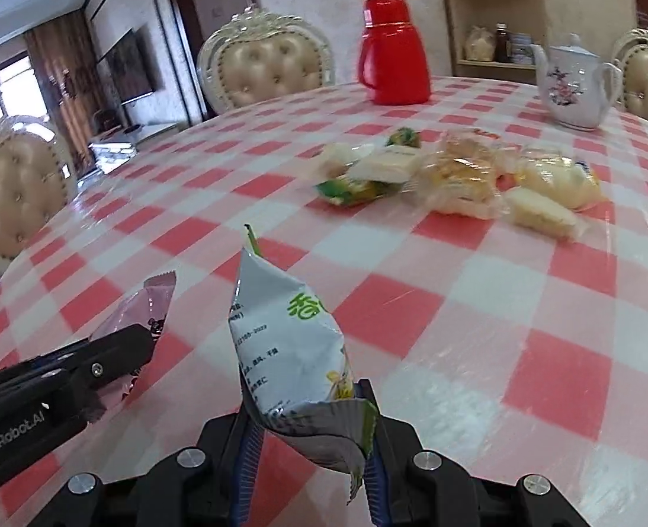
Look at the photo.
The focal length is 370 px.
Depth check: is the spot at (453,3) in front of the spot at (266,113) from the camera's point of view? No.
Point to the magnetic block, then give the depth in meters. I'd need a view that shows the magnetic block, and this one doesn't.
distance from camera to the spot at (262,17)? Maybe 1.232 metres.
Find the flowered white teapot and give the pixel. (572,82)
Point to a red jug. (394,51)
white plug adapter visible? No.
